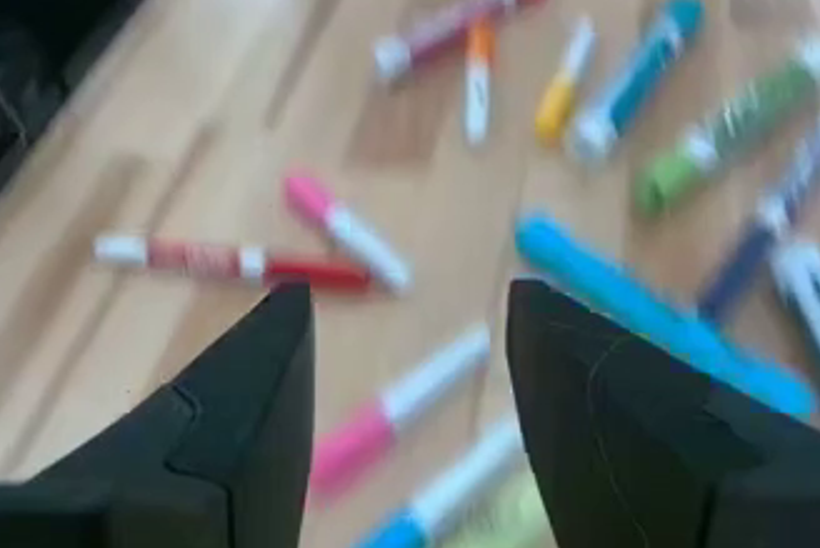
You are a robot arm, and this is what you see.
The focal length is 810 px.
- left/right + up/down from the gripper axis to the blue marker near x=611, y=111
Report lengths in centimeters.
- The sideways and vertical offset from the gripper's axis to the blue marker near x=611, y=111 is 11.1 cm right and 4.7 cm down.
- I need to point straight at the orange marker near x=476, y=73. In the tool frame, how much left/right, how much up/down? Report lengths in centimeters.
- Move the gripper 5.9 cm right and 4.3 cm down.
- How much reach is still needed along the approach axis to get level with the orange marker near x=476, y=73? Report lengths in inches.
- About 11.7 in along the axis.
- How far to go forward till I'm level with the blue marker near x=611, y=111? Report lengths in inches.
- Around 9.7 in to go.
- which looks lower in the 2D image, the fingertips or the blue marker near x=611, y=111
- In the 2D image, the fingertips appear lower than the blue marker near x=611, y=111.
